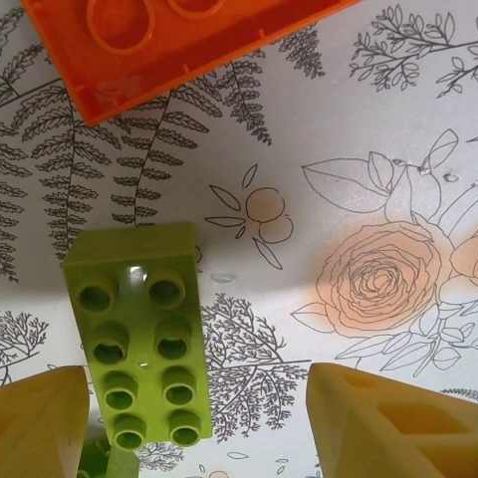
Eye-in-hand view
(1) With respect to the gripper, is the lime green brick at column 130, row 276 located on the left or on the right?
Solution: Left.
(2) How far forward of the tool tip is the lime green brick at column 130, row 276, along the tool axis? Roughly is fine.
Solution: 1 centimetre.
